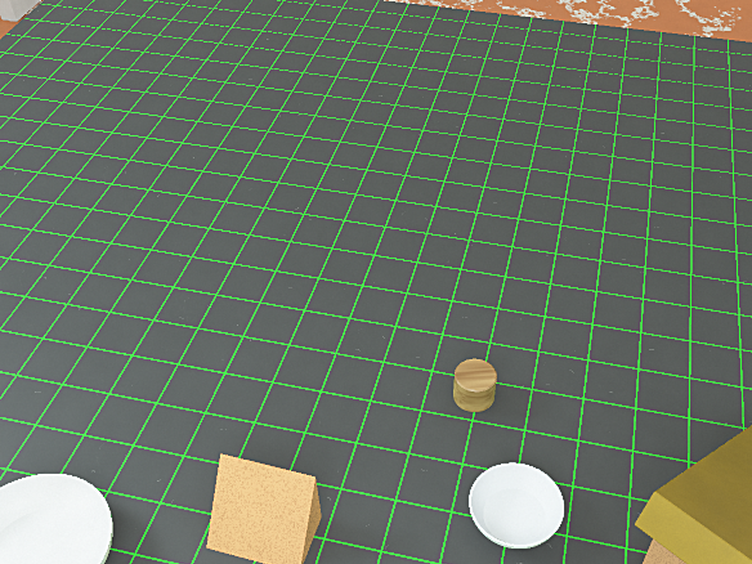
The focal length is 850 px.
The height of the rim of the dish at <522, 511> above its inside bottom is 1.6 cm.
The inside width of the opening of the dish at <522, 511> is 5.9 cm.
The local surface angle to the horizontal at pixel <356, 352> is 0 deg.
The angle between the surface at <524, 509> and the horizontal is 0 deg.
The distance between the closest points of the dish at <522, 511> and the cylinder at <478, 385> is 5.8 cm.
